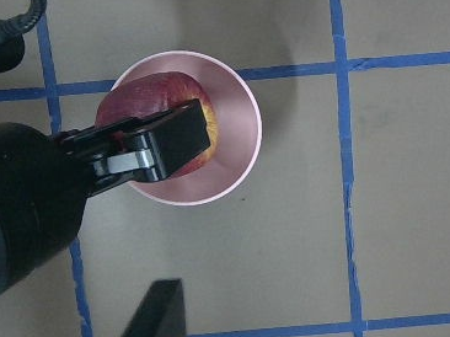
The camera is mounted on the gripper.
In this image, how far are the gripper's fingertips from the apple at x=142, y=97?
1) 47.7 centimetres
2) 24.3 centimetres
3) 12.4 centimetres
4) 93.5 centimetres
2
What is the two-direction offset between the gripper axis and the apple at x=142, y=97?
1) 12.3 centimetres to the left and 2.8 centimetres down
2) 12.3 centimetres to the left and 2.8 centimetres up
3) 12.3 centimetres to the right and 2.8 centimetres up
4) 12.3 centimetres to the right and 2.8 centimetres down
2
